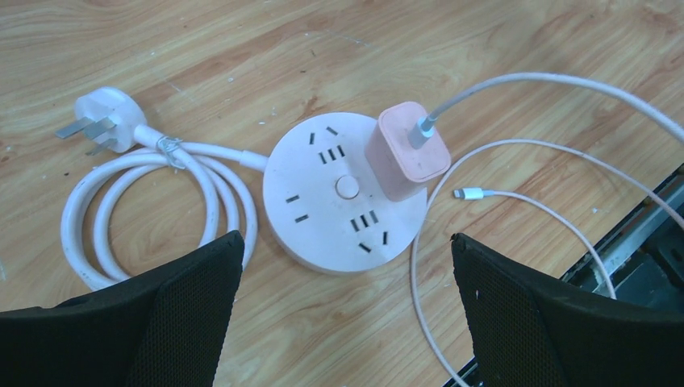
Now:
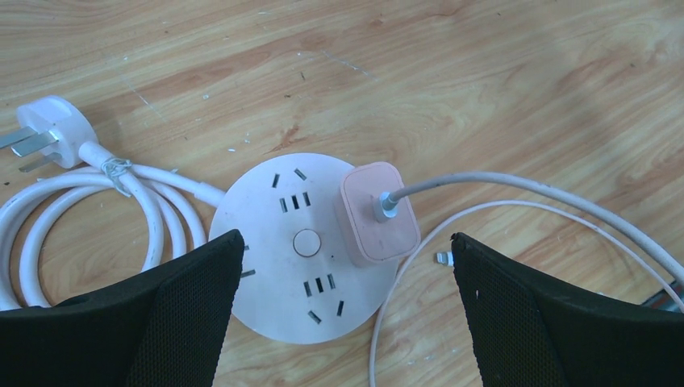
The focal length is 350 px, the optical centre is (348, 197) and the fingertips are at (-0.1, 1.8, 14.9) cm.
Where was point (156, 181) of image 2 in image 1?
[203, 154]
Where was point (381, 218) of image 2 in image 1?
[418, 143]
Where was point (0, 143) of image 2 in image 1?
[60, 137]
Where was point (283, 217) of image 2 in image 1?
[323, 168]
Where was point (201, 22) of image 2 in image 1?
[215, 14]
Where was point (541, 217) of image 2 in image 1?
[536, 151]
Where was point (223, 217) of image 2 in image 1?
[272, 174]
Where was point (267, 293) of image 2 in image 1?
[321, 232]
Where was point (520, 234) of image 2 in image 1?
[520, 167]
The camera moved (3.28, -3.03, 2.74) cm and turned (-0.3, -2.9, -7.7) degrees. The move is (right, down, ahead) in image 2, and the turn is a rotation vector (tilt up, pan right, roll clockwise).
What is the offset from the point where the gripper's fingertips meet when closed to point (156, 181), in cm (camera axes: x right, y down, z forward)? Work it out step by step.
In image 1: (203, 154)
Lens distortion: small
Without the rotation = (203, 154) rotated by (0.3, 2.9, 7.7) degrees = (230, 135)
Shift in x = 230 − 156 = 74 px
Pixels from centre = 230 − 348 = -118 px
Depth = (focal length × move right − pixels from centre × move ahead) ÷ shift = (350 × 3.28 − (-118) × 2.74) ÷ 74 = (1148 − (-323.32)) ÷ 74 = 1471.32 ÷ 74 = 19.9 cm
Right of the camera = (x − centre x) × depth ÷ focal length = (156 − 348) × 19.9 ÷ 350 = -10.9 cm
Down from the camera = (y − centre y) × depth ÷ focal length = (181 − 197) × 19.9 ÷ 350 = -0.9 cm
Offset = (right, down, depth) − fingertips = (-10.9, -0.9, 19.9) − (-0.1, 1.8, 14.9) = (-10.8, -2.7, 5.0) cm
Would closing now pinch that exact spot? no
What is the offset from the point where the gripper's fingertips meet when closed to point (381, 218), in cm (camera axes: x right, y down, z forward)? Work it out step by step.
In image 1: (418, 143)
Lens distortion: small
Without the rotation = (418, 143) rotated by (0.3, 2.9, 7.7) degrees = (443, 152)
Shift in y = 152 − 218 = -66 px
Pixels from centre = 152 − 197 = -45 px
Depth = (focal length × move down − pixels from centre × move ahead) ÷ shift = (350 × (-3.03) − (-45) × 2.74) ÷ (-66) = (-1060.5 − (-123.3)) ÷ (-66) = -937.2 ÷ (-66) = 14.2 cm
Right of the camera = (x − centre x) × depth ÷ focal length = (381 − 348) × 14.2 ÷ 350 = 1.3 cm
Down from the camera = (y − centre y) × depth ÷ focal length = (218 − 197) × 14.2 ÷ 350 = 0.9 cm
Offset = (right, down, depth) − fingertips = (1.3, 0.9, 14.2) − (-0.1, 1.8, 14.9) = (1.4, -0.9, -0.7) cm
Would closing now pinch that exact spot? maybe
